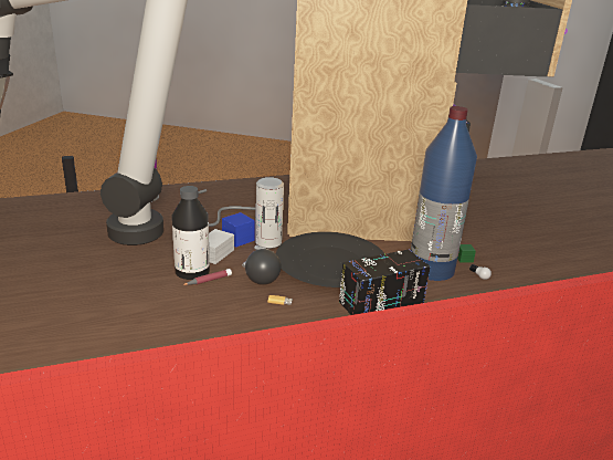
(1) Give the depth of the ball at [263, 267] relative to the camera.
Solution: 39.4 inches.
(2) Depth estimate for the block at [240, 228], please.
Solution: 45.1 inches.
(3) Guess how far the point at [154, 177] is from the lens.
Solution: 45.2 inches.
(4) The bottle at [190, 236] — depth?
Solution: 39.4 inches.
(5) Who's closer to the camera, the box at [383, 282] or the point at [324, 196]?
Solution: The box at [383, 282].
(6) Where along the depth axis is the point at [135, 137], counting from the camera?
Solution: 41.5 inches.
